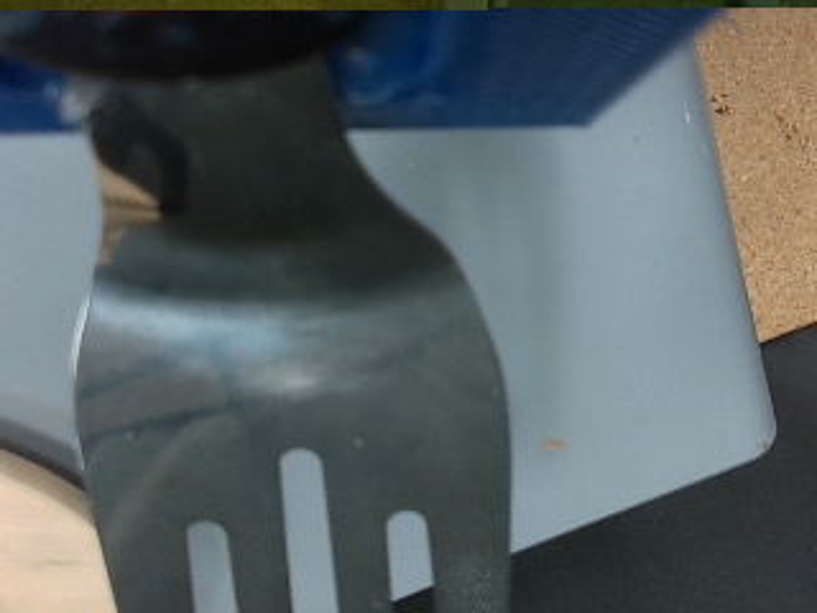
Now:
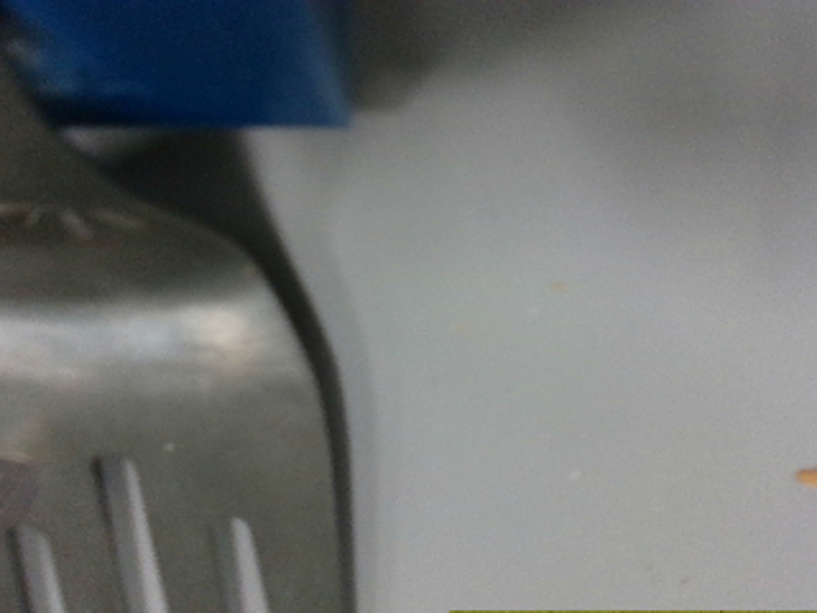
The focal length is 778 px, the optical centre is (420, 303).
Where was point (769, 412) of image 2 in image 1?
[536, 421]
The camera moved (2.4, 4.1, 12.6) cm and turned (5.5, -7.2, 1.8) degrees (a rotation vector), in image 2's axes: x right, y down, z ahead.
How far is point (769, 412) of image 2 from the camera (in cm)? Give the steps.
In image 1: (536, 421)
Lens distortion: small
Corrected for the turn = (536, 421) rotated by (-5.5, 7.2, -1.8) degrees = (647, 498)
Parallax in x = 647 − 769 = -122 px
Pixels from centre = 647 − 420 = 227 px
Depth = (focal length × move right − pixels from centre × move ahead) ÷ parallax = (778 × 2.4 − 227 × 12.6) ÷ (-122) = (1867.2 − 2860.2) ÷ (-122) = -993 ÷ (-122) = 8.1 cm
